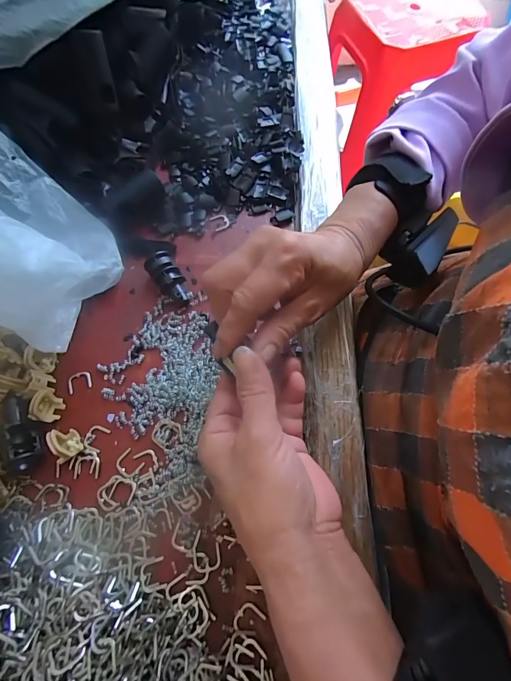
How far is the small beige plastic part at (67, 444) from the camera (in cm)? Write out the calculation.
Edge pixels: (52, 429), (70, 459)
Real size ≈ 2.6 cm
Apparent size = sqrt((70 - 52)^2 + (459 - 429)^2) = 35 px
Focal length ≈ 340 px
Depth = focal length * real size / apparent size = 340 * 2.6 / 35 = 25.3 cm
